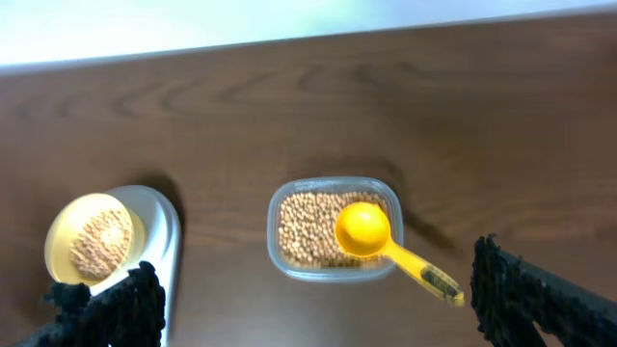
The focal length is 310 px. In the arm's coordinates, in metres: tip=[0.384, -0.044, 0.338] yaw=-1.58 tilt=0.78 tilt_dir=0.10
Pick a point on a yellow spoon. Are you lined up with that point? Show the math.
Yellow spoon: at (362, 234)
Spot straight below the gripper: (332, 286)
Gap right in the picture ≈ 0.038 m
Gap up in the picture ≈ 0.057 m
Picture right, in the arm's axes = (cos(yaw), sin(yaw)) = (cos(-1.58), sin(-1.58)) = (-0.009, -1.000)
Picture up, in the arm's axes = (-sin(yaw), cos(yaw)) = (1.000, -0.009)
Move = gap right * picture right + gap up * picture up = 0.038 * (-0.009, -1.000) + 0.057 * (1.000, -0.009) = (0.057, -0.039) m
Target = tip + move = (0.384, -0.044) + (0.057, -0.039) = (0.441, -0.083) m
Distance to move = sqrt(0.057^2 + (-0.039)^2) = 0.069 m
Lined up (within 0.02 m)? 0.069 >= 0.02, so no
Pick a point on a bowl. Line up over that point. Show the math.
Bowl: at (89, 205)
Spot straight below the gripper: (332, 286)
Gap right in the picture ≈ -0.322 m
Gap up in the picture ≈ 0.097 m
Picture right, in the arm's axes = (cos(yaw), sin(yaw)) = (cos(-1.58), sin(-1.58)) = (-0.009, -1.000)
Picture up, in the arm's axes = (-sin(yaw), cos(yaw)) = (1.000, -0.009)
Move = gap right * picture right + gap up * picture up = -0.322 * (-0.009, -1.000) + 0.097 * (1.000, -0.009) = (0.100, 0.321) m
Target = tip + move = (0.384, -0.044) + (0.100, 0.321) = (0.484, 0.277) m
Distance to move = sqrt(0.100^2 + 0.321^2) = 0.336 m
Lined up before the move (within 0.02 m)? 0.336 >= 0.02, so no
